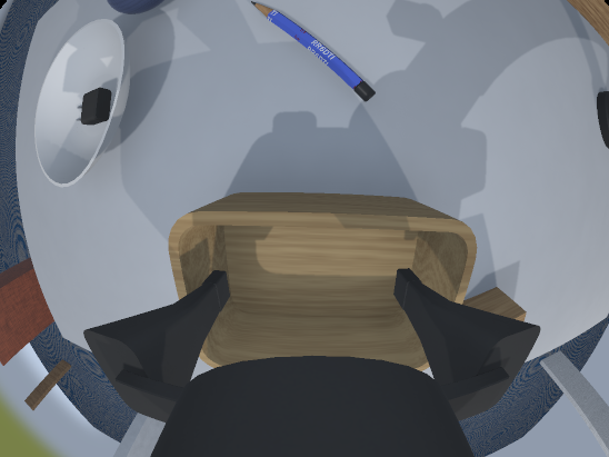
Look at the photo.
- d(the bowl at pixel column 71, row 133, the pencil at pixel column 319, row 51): 25 centimeters
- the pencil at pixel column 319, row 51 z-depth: 13 centimeters
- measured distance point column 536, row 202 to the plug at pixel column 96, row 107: 42 centimeters
